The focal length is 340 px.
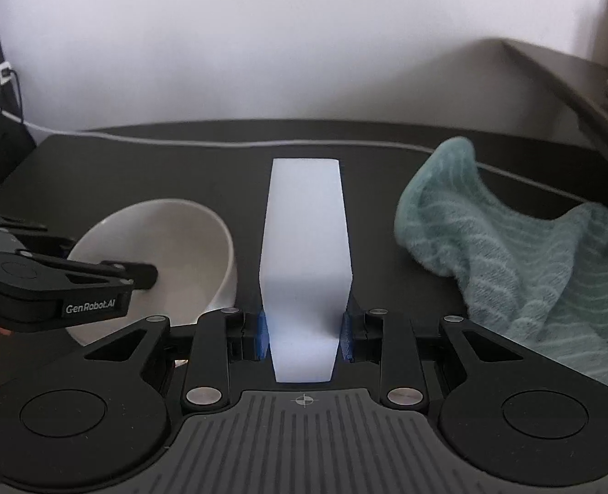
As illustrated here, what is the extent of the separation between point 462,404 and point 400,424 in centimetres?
1.4

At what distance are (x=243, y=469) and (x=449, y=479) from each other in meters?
0.031

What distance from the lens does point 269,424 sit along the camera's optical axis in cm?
5.3

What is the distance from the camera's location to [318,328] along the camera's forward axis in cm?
11.6

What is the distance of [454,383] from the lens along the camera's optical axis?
72mm

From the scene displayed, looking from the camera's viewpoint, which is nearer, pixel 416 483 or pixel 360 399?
pixel 416 483

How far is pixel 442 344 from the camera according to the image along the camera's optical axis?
0.278ft

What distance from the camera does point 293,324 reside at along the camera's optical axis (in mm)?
114

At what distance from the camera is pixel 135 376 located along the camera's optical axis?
0.062m

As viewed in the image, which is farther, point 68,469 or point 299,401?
point 299,401

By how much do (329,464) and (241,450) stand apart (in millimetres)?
14

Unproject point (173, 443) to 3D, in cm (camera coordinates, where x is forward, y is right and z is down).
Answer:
(4.7, -2.2, 3.3)

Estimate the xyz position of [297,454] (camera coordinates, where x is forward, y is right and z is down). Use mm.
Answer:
(46, -1, 33)

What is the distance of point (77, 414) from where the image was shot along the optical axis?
4.7 cm

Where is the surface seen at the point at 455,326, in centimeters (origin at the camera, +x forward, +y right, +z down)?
(8.6, 4.2, 2.2)

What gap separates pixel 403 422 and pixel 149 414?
4.5 cm

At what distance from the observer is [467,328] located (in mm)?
83

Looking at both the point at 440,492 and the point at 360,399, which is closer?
the point at 440,492

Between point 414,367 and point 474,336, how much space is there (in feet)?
0.080

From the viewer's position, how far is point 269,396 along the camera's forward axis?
2.39 inches

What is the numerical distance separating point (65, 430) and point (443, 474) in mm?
63
